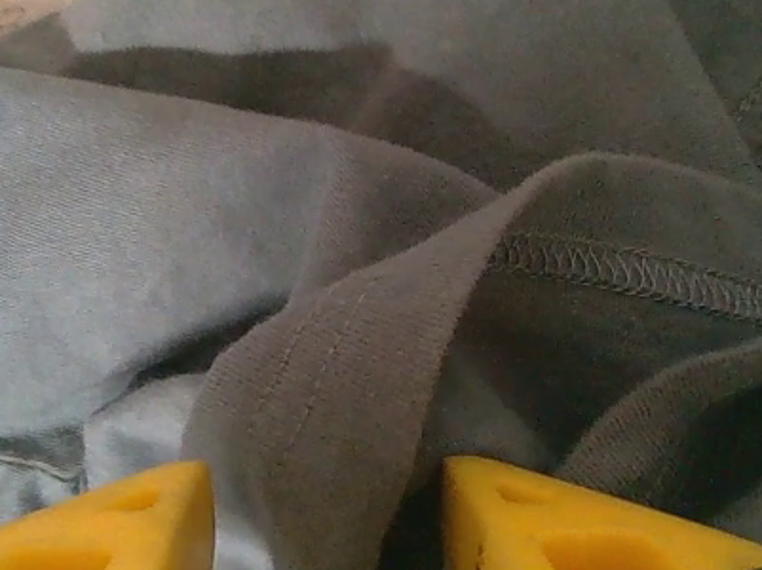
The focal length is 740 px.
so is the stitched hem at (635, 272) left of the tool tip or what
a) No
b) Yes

a

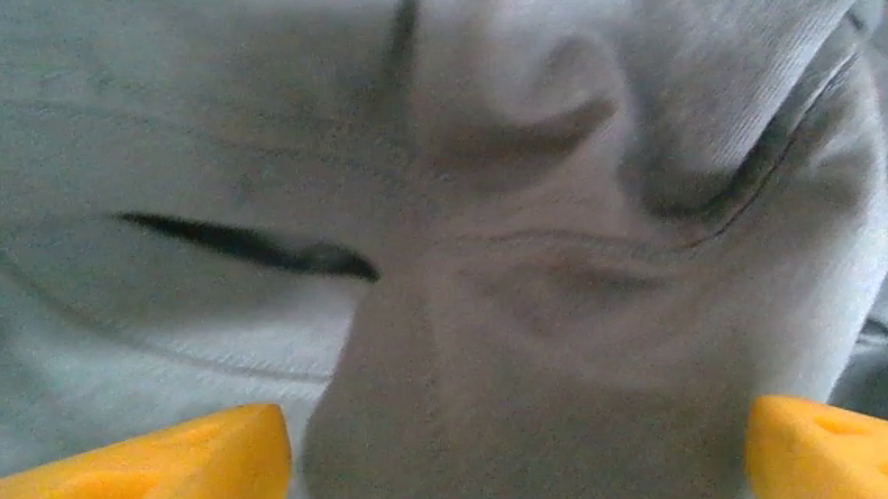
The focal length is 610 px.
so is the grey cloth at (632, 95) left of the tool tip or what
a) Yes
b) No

b

